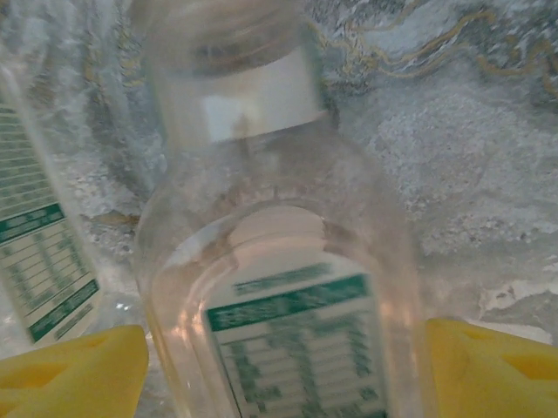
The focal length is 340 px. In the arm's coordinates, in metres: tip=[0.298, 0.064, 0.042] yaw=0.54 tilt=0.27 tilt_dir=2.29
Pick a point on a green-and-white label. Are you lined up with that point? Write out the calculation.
Green-and-white label: at (51, 286)
Where the gripper would land: (287, 292)
Offset right in the picture ≈ -0.087 m
Offset up in the picture ≈ 0.003 m
Picture right, in the arm's axes = (cos(yaw), sin(yaw)) = (cos(0.54), sin(0.54)) = (0.858, 0.514)
Picture up, in the arm's axes = (-sin(yaw), cos(yaw)) = (-0.514, 0.858)
Move = offset right * picture right + offset up * picture up = -0.087 * (0.858, 0.514) + 0.003 * (-0.514, 0.858) = (-0.076, -0.042) m
New position = tip + move = (0.298, 0.064) + (-0.076, -0.042) = (0.222, 0.022) m
Distance to move = sqrt((-0.076)^2 + (-0.042)^2) = 0.087 m
Lined up (within 0.02 m)? 0.087 >= 0.02, so no
